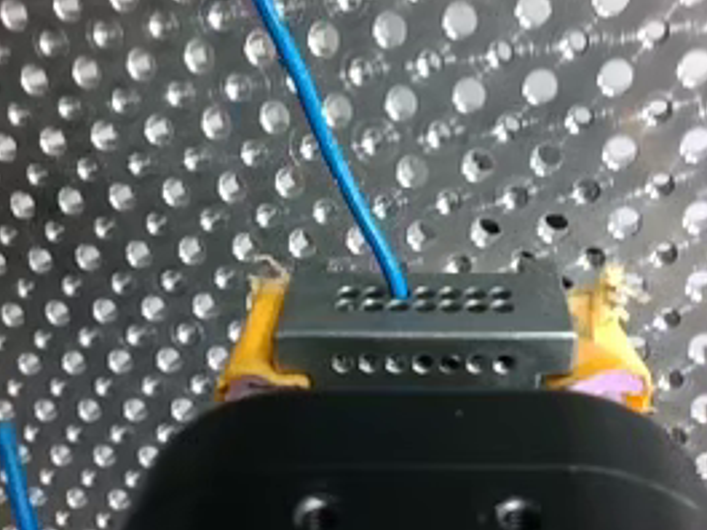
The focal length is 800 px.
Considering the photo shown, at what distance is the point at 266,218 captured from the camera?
0.26 metres

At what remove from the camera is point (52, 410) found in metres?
0.32

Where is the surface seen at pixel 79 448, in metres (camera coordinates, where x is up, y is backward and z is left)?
(-0.071, -0.322, 0.106)

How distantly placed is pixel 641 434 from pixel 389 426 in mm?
26

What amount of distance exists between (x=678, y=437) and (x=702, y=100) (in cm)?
10.4

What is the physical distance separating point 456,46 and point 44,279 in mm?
170

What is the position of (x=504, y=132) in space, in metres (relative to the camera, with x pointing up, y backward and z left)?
(0.037, -0.221, -0.042)

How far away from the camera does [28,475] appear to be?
337 mm

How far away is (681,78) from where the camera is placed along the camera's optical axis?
7.93 inches

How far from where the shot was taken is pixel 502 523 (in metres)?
0.07

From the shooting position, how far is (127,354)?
11.79 inches

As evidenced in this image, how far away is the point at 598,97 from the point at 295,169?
0.09 metres

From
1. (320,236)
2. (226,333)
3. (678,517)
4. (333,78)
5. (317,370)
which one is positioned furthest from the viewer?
(226,333)

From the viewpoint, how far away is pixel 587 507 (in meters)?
0.07

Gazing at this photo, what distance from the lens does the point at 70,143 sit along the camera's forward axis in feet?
0.88

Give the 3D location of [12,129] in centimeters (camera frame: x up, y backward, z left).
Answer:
(4.4, -27.4, 11.1)

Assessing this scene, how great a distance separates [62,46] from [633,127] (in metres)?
0.17

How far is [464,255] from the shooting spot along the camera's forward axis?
0.788ft

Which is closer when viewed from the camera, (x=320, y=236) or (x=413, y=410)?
(x=413, y=410)

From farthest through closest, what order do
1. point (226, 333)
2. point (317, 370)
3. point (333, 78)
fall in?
1. point (226, 333)
2. point (333, 78)
3. point (317, 370)

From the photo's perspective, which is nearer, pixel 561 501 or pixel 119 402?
pixel 561 501

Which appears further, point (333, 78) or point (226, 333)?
point (226, 333)

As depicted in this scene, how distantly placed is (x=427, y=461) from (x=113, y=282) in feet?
0.74
